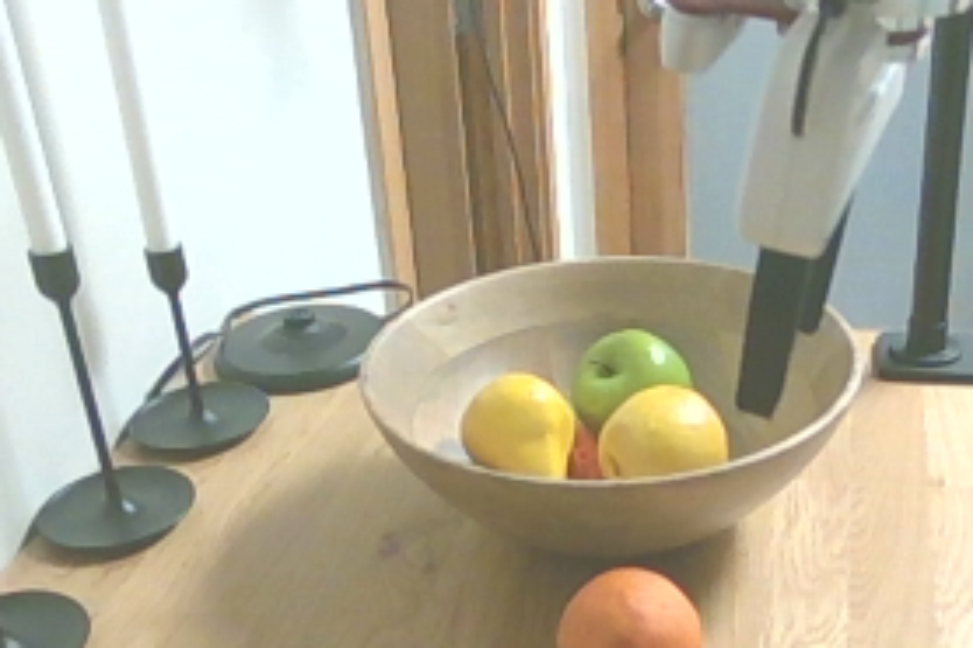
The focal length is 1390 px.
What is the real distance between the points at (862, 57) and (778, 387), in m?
0.160
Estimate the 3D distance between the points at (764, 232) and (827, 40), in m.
0.074
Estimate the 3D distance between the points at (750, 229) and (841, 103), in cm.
5.8
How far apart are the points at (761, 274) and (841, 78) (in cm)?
10.3
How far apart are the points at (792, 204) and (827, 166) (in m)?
0.019
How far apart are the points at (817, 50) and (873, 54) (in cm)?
4.2
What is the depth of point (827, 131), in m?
0.502
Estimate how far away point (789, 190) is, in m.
0.515
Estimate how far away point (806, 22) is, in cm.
52.2
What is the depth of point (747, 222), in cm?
52.7
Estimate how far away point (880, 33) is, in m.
0.527
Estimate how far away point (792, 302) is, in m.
0.582
